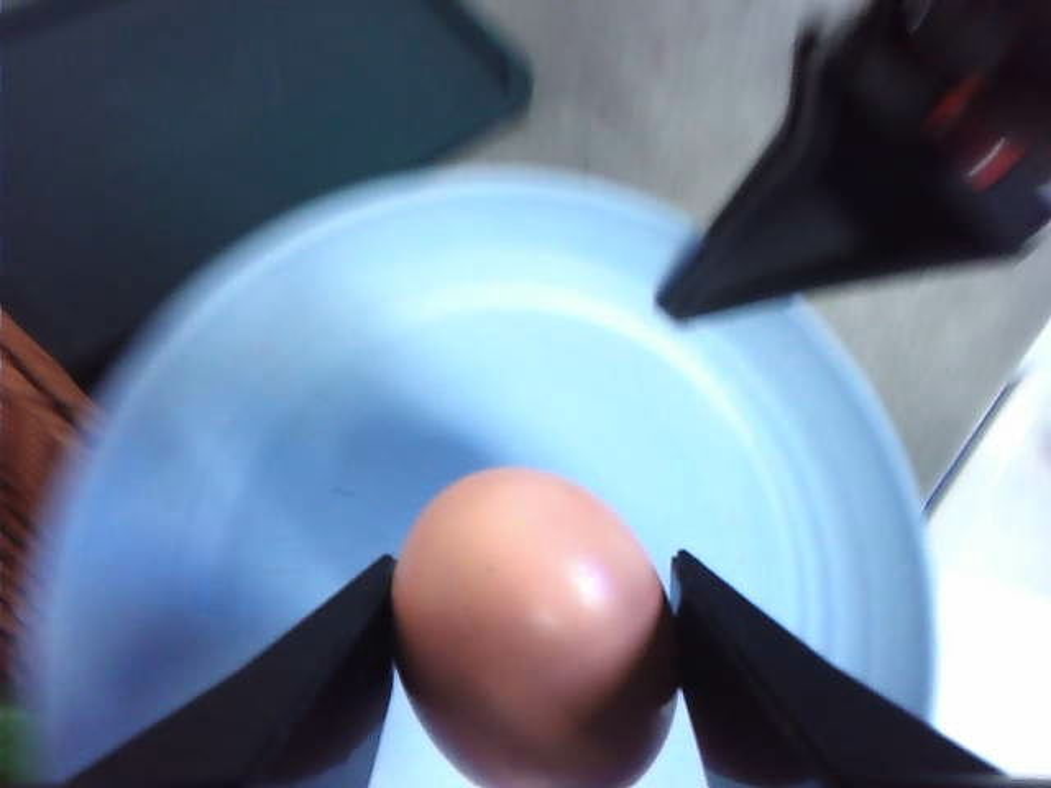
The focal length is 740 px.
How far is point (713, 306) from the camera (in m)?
0.210
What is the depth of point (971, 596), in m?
0.334
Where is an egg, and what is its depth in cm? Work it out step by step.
Position in the image: (534, 616)
Edges: (396, 630), (671, 625)
Size in pixels = √((671 − 396)² + (630 − 625)²) = 275 px
Actual size ≈ 4.1 cm
Depth = focal length × actual size / size in pixels = 740 × 4.1 / 275 = 11.0 cm
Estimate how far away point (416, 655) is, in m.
0.107
